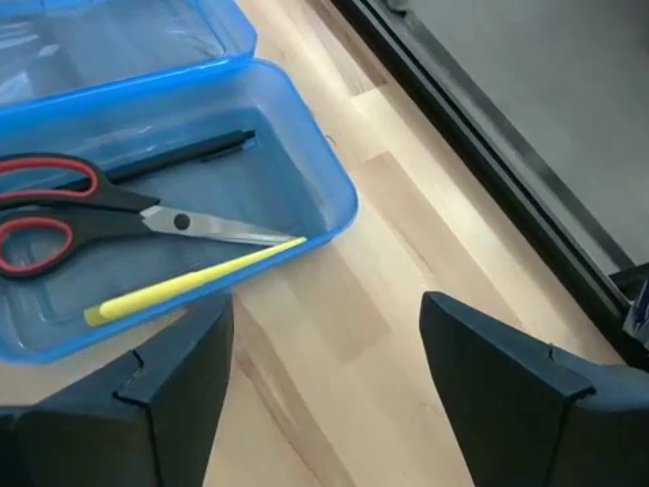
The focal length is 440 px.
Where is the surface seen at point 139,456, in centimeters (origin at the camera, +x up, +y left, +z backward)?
(-2.6, 2.3, -5.2)

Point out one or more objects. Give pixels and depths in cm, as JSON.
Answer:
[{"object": "black pen", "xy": [180, 153], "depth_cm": 28.7}]

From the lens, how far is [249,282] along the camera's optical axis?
27.7 cm

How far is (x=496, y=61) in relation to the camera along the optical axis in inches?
76.29

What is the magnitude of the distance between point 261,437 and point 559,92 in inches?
85.28

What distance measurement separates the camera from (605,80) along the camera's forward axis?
6.889 feet

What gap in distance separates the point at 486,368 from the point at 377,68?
1.142ft

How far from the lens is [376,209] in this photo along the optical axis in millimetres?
324

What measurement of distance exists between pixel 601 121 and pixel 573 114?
0.448 ft

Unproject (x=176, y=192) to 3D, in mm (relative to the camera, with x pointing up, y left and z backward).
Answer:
(33, 97, -282)

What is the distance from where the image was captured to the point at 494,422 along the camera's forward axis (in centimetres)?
8.0

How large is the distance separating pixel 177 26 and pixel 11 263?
223 millimetres

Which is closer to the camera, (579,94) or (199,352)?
(199,352)

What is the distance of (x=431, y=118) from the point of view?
0.372 meters

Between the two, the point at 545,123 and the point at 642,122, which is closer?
the point at 545,123

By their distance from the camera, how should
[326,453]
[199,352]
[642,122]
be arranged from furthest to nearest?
[642,122] → [326,453] → [199,352]

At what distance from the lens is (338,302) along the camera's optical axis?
28.7 cm

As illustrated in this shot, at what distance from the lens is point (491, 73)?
1.898 metres
